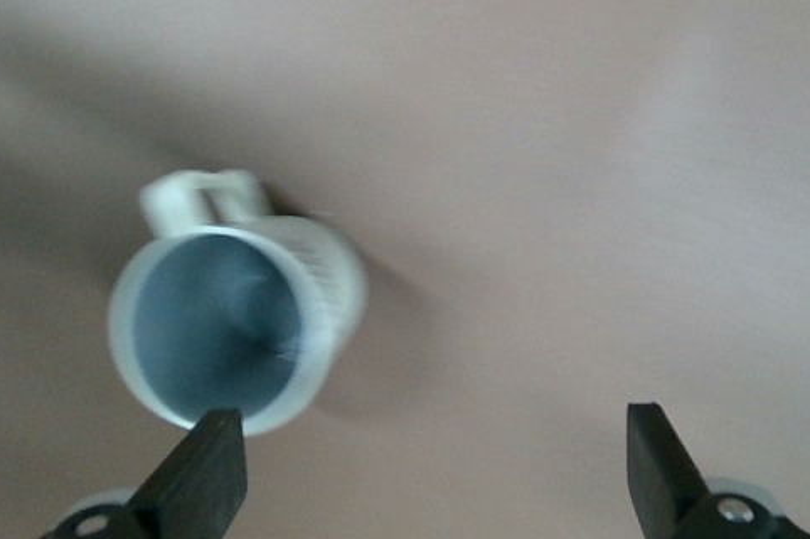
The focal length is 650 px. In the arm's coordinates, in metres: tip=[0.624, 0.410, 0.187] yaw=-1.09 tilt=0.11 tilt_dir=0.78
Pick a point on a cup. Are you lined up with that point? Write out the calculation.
Cup: at (234, 310)
Spot straight below the gripper: (469, 285)
Offset right in the picture ~ -0.120 m
Offset up in the picture ~ -0.008 m
Picture right, in the arm's axes = (cos(yaw), sin(yaw)) = (cos(-1.09), sin(-1.09)) = (0.462, -0.887)
Picture up, in the arm's axes = (-sin(yaw), cos(yaw)) = (0.887, 0.462)
Move = offset right * picture right + offset up * picture up = -0.120 * (0.462, -0.887) + (-0.008) * (0.887, 0.462) = (-0.063, 0.103) m
Goal = tip + move = (0.624, 0.410) + (-0.063, 0.103) = (0.561, 0.513) m
Length of the move = sqrt((-0.063)**2 + 0.103**2) = 0.121 m
Lined up (within 0.02 m)? 0.121 >= 0.02, so no
